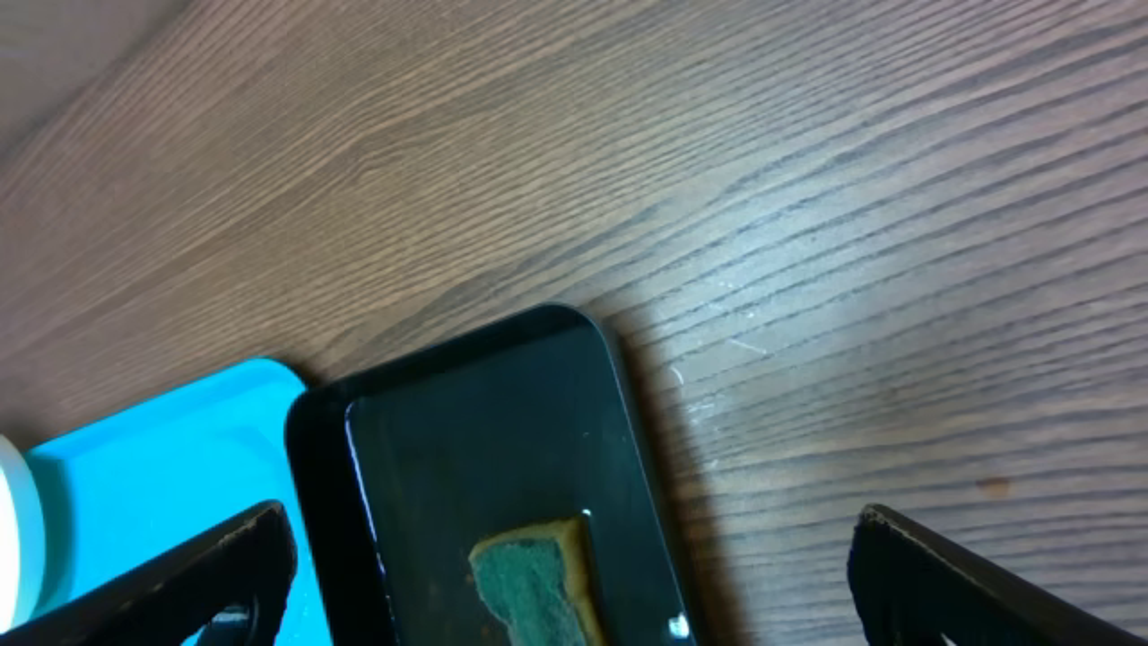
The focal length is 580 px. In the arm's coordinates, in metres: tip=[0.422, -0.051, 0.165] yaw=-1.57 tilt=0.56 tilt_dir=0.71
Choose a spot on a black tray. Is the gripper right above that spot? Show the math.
Black tray: pixel (472, 440)
Spot straight below the gripper: (719, 396)
Offset right in the picture ≈ -0.124 m
Offset up in the picture ≈ -0.030 m
Picture right, in the arm's axes = (cos(yaw), sin(yaw)) = (cos(-1.57), sin(-1.57)) = (0.001, -1.000)
Picture up, in the arm's axes = (-sin(yaw), cos(yaw)) = (1.000, 0.001)
Move = offset right × picture right + offset up × picture up = -0.124 × (0.001, -1.000) + (-0.030) × (1.000, 0.001) = (-0.030, 0.124) m
Goal = tip + move = (0.422, -0.051) + (-0.030, 0.124) = (0.392, 0.073) m
Distance to move = √((-0.030)² + 0.124²) = 0.128 m
Lined up (within 0.02 m)? 0.128 ≥ 0.02, so no
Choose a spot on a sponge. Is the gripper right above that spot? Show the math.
Sponge: pixel (531, 558)
Spot straight below the gripper: (719, 396)
Offset right in the picture ≈ -0.076 m
Offset up in the picture ≈ -0.072 m
Picture right, in the arm's axes = (cos(yaw), sin(yaw)) = (cos(-1.57), sin(-1.57)) = (0.001, -1.000)
Picture up, in the arm's axes = (-sin(yaw), cos(yaw)) = (1.000, 0.001)
Move = offset right × picture right + offset up × picture up = -0.076 × (0.001, -1.000) + (-0.072) × (1.000, 0.001) = (-0.072, 0.076) m
Goal = tip + move = (0.422, -0.051) + (-0.072, 0.076) = (0.350, 0.025) m
Distance to move = √((-0.072)² + 0.076²) = 0.105 m
Lined up (within 0.02 m)? 0.105 ≥ 0.02, so no
